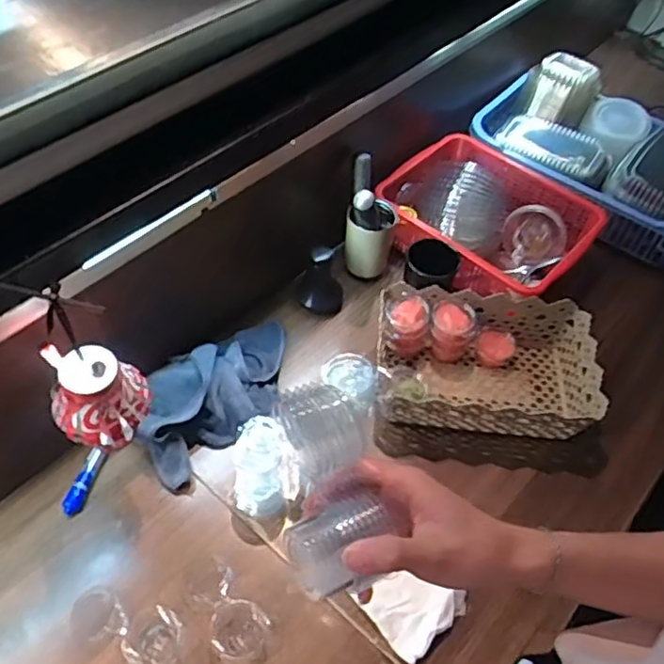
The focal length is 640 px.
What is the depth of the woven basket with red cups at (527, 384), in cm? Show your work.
Edges: (376, 351), (603, 373)
Physical size ≈ 31.9 cm
Apparent size = √((603 − 376)² + (373 − 351)²) = 228 px
Depth = focal length × physical size ÷ apparent size = 640 × 31.9 ÷ 228 = 89.5 cm
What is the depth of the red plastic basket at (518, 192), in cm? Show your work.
Edges: (392, 172), (571, 268)
Physical size ≈ 33.3 cm
Apparent size = √((571 − 392)² + (268 − 172)²) = 203 px
Depth = focal length × physical size ÷ apparent size = 640 × 33.3 ÷ 203 = 105.0 cm
